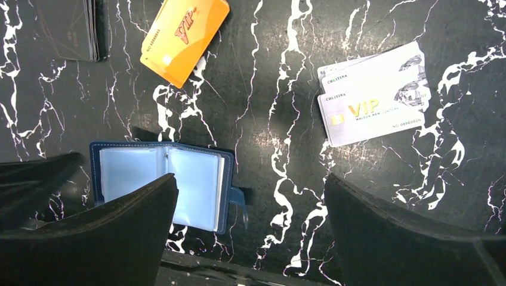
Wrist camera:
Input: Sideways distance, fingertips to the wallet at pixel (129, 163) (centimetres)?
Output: 13.1 left
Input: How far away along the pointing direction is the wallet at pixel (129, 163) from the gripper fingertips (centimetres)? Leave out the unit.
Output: 8.4
